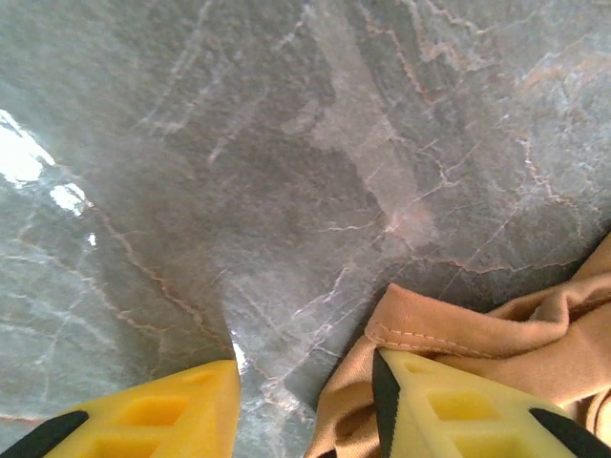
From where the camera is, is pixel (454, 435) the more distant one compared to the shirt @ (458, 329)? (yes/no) no
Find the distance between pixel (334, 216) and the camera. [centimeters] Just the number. 7.9
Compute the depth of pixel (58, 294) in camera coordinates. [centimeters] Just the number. 7.4
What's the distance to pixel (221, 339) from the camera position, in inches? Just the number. 3.5
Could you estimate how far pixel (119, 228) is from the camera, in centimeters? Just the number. 7.1
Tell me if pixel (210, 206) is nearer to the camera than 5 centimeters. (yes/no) no
